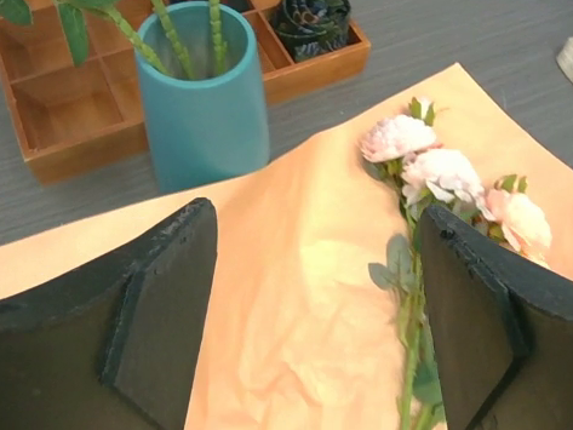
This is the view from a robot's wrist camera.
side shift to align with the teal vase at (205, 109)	left: 6.7 cm
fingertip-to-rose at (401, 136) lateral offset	right: 7.5 cm
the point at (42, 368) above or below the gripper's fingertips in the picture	below
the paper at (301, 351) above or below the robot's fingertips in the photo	below
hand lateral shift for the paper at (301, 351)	left: 1.7 cm
